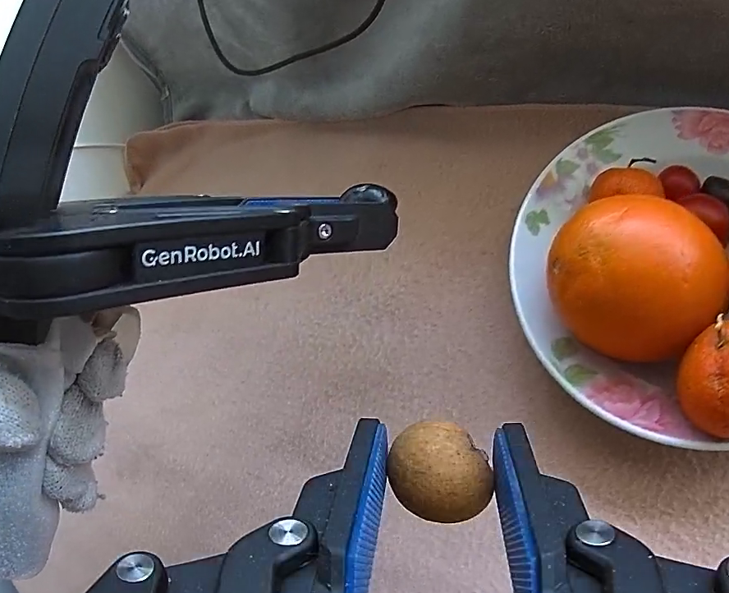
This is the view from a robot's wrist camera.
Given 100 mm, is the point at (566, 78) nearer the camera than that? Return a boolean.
false

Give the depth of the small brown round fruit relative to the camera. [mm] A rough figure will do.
103

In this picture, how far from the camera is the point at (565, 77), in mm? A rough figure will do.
241

